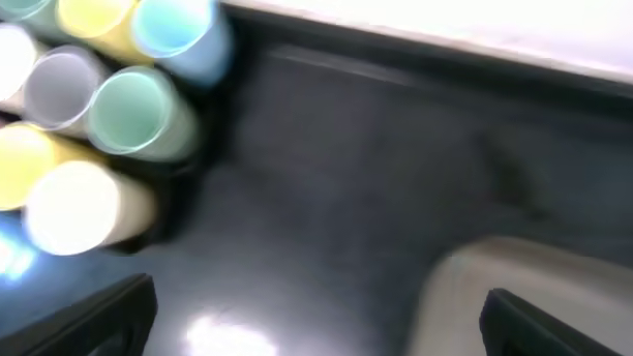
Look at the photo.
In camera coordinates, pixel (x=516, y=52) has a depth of 29.2cm.
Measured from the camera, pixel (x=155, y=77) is 29.0cm away.
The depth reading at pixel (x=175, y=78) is 33.0cm.
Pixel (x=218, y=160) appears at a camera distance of 36.3cm.
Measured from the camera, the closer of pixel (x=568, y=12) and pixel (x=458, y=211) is pixel (x=568, y=12).
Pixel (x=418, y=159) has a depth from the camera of 33.5cm.
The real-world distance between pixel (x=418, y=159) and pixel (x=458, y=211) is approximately 6.2cm.
